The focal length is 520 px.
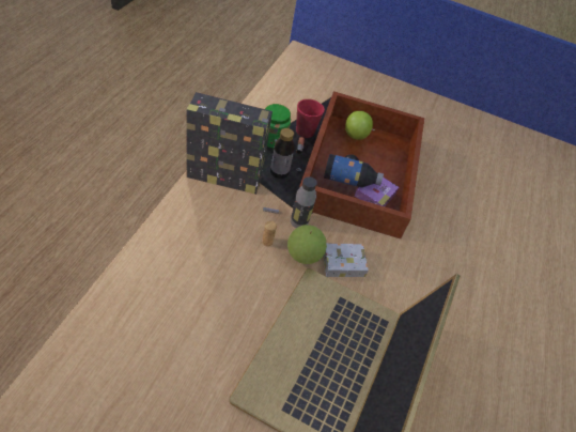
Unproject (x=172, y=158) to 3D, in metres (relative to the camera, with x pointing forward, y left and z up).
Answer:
(2.280, 0.504, 0.251)

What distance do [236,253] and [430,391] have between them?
474 mm

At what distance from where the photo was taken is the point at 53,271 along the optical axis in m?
1.857

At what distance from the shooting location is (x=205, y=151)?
115.2 cm

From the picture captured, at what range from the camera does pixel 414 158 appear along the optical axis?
1281 millimetres

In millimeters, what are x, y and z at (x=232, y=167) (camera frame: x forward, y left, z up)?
(1174, 125, 110)

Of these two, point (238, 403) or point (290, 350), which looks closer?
point (238, 403)

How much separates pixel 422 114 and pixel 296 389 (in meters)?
0.935

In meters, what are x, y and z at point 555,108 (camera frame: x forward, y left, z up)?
(1.488, -0.787, 0.316)

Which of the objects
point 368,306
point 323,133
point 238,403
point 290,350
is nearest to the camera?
point 238,403

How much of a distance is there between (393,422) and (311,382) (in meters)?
0.211

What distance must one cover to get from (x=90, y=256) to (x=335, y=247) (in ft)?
3.735

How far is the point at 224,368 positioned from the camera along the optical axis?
3.132 feet

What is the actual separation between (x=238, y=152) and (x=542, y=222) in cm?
79.9

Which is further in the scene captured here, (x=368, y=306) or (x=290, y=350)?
(x=368, y=306)

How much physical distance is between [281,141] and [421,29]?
62.0cm

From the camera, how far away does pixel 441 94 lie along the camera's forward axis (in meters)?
1.601

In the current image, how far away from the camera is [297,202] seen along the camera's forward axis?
1124 mm

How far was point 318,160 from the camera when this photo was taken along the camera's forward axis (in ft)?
4.360

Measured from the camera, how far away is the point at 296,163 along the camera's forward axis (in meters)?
1.316

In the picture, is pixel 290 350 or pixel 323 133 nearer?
pixel 290 350

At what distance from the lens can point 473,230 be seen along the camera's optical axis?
1.260 m

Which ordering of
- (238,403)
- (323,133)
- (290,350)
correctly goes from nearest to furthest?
(238,403)
(290,350)
(323,133)
